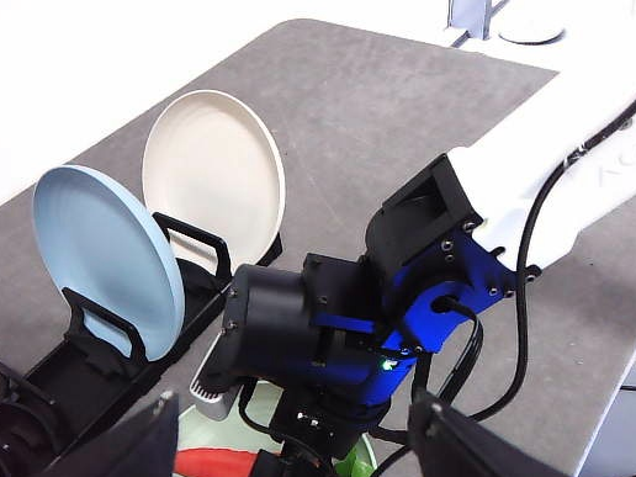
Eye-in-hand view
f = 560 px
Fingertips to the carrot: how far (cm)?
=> About 31 centimeters.
